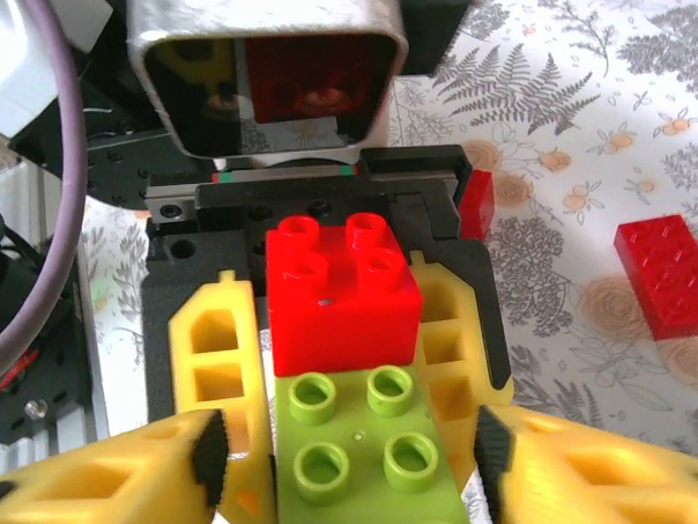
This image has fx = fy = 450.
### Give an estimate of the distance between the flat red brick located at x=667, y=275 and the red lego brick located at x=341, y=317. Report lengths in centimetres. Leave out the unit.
21.5

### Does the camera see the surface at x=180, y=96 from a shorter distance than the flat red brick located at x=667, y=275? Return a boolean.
true

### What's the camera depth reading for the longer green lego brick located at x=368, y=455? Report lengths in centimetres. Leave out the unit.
8.4

